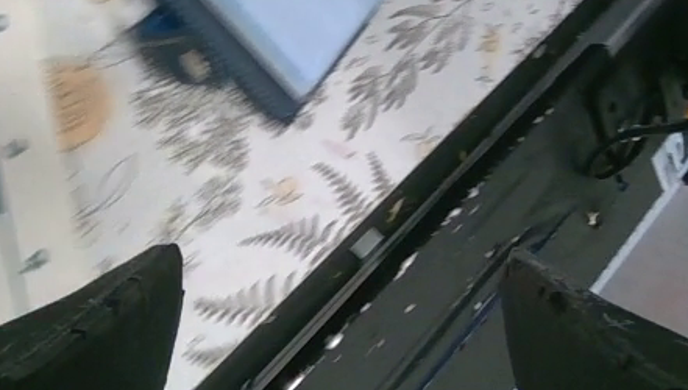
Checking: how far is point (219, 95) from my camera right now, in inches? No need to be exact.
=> 10
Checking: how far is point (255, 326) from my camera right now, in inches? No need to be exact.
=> 11
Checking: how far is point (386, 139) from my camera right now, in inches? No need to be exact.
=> 12
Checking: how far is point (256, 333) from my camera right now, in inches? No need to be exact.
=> 11
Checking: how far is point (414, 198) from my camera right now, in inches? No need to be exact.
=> 12
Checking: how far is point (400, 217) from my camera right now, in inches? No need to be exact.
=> 12
